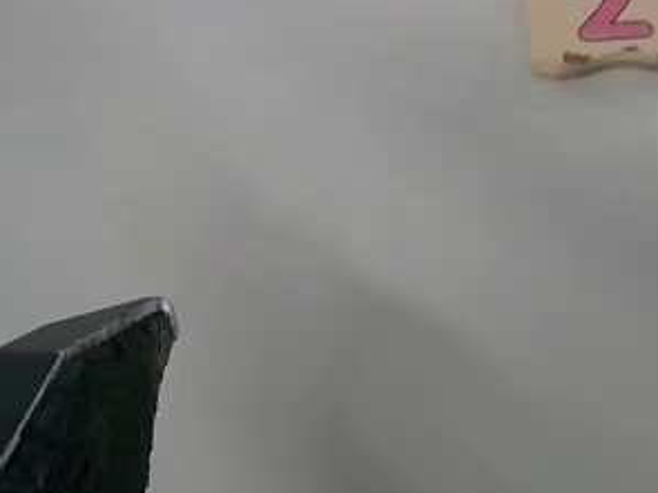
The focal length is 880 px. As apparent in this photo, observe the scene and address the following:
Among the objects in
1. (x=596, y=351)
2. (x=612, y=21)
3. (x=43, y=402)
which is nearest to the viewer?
(x=43, y=402)

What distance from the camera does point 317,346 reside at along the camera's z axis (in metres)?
0.138

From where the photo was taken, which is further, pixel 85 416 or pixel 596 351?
pixel 596 351

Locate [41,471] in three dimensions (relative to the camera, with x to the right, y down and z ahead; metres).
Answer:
(-0.022, 0.017, 0.068)

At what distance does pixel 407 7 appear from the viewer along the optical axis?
6.79 inches

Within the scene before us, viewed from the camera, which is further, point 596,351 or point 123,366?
point 596,351

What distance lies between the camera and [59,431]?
0.071 meters

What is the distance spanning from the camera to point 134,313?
0.095 m

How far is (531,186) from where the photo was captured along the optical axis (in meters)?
0.149

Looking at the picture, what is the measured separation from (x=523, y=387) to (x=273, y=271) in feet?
0.147

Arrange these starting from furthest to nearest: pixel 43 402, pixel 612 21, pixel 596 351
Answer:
pixel 612 21, pixel 596 351, pixel 43 402

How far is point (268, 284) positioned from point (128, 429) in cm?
5.9

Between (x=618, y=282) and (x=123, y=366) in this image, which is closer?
(x=123, y=366)

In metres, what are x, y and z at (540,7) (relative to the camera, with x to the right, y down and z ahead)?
(0.041, -0.046, 0.167)

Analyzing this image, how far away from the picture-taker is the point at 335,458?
5.02 inches

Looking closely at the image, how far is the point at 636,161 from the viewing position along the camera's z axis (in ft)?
0.488

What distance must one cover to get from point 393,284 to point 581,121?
46 millimetres

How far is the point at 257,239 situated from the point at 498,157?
44 mm

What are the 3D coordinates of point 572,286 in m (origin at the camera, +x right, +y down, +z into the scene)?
(0.039, 0.006, 0.138)

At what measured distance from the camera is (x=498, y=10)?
17.0 centimetres

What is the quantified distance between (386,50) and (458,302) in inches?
2.17

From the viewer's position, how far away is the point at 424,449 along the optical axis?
12.7 cm

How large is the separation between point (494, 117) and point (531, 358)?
47 millimetres
